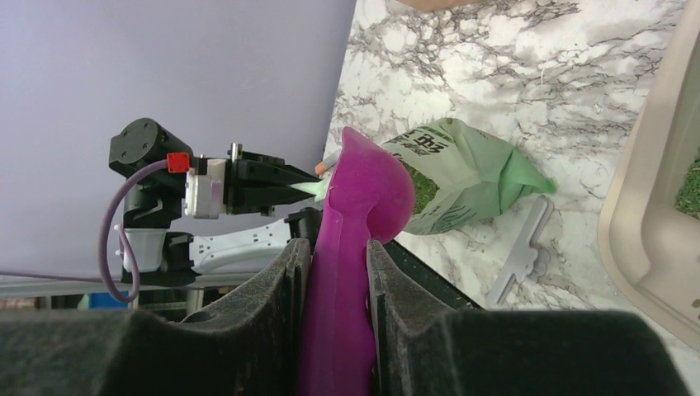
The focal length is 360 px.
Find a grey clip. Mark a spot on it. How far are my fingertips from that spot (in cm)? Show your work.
Where the fingertips would meet: pixel (339, 245), depth ≈ 14.9 cm
Grey clip: pixel (528, 257), depth ≈ 42.2 cm
Forward = object depth - fingertip depth = 42.2 - 14.9 = 27.3 cm
Right of the fingertips ≈ 21.5 cm
Down from the fingertips ≈ 5.0 cm
Distance = sqrt(forward^2 + right^2 + down^2) = sqrt(27.3^2 + 21.5^2 + 5.0^2) = 35.1 cm
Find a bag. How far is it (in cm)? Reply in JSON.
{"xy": [472, 175], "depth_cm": 37.6}
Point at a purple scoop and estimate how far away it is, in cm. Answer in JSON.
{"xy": [371, 198], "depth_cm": 17.6}
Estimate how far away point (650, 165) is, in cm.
24.0
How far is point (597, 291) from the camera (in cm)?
36.4
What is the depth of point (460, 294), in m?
0.52
